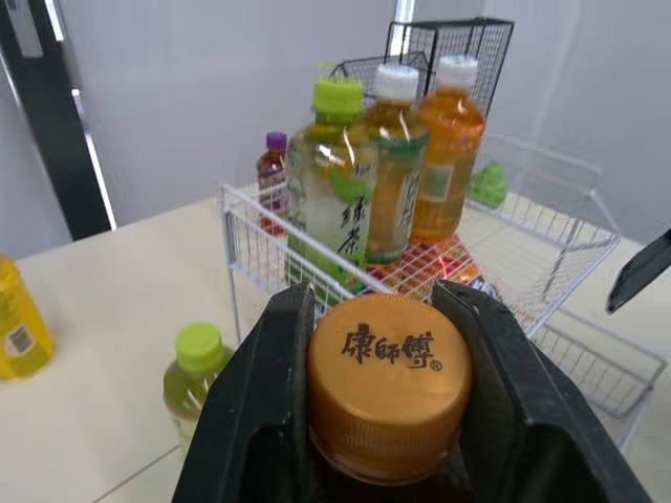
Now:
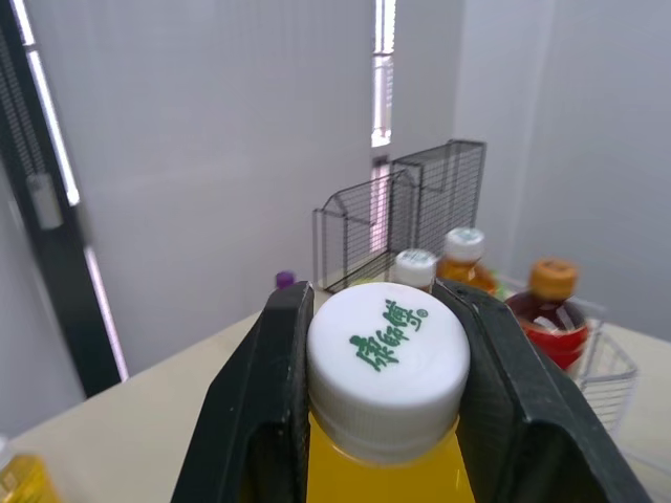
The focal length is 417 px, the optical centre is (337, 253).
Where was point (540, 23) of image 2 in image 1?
out of view
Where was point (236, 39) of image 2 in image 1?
out of view
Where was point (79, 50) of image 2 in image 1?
out of view
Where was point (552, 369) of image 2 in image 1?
on the gripper
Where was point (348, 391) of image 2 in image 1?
moved
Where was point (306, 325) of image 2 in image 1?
on the gripper
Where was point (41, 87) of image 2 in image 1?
out of view
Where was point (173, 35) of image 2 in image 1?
out of view
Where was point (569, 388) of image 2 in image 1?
on the gripper
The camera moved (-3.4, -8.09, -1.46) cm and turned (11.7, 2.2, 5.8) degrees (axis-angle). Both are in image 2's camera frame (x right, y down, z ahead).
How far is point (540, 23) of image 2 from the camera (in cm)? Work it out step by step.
In image 1: out of view, so can't triangulate
Depth ≈ 94.2 cm
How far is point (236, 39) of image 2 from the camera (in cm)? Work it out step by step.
In image 1: out of view, so can't triangulate
Depth ≈ 78.8 cm
